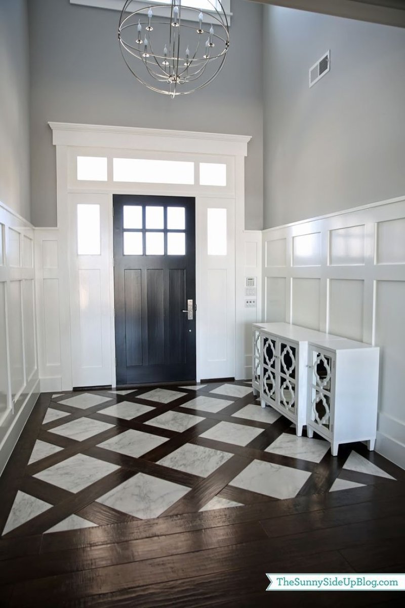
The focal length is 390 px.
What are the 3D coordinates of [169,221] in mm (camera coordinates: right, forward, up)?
(-407, 4742, 1009)

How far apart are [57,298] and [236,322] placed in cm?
221

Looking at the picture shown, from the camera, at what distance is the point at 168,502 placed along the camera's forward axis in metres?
2.31

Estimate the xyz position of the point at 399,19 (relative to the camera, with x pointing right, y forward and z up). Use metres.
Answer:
(1.08, 2.12, 1.56)

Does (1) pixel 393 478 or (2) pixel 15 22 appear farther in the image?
(2) pixel 15 22

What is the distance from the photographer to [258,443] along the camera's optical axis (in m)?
3.13

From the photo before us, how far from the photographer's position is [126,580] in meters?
1.71

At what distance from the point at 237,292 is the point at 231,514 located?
3.12 meters

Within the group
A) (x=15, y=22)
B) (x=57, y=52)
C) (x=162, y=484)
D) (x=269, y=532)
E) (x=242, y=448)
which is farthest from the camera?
(x=57, y=52)

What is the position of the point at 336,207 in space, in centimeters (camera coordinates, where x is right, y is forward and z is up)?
(121, 348, 86)

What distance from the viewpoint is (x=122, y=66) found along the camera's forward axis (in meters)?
4.55

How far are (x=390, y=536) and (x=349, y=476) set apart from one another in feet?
2.03

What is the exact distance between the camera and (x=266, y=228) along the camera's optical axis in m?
5.01

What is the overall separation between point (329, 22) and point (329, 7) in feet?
6.07

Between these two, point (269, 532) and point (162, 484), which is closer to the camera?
point (269, 532)

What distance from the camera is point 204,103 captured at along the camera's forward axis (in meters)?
4.80

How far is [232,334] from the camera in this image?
5.00 meters

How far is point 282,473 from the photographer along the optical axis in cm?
265

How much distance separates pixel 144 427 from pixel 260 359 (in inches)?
55.0

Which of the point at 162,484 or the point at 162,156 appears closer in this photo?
the point at 162,484

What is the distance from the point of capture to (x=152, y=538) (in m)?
1.98

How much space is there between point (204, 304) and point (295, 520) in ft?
9.91

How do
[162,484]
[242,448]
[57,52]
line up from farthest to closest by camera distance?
[57,52] → [242,448] → [162,484]
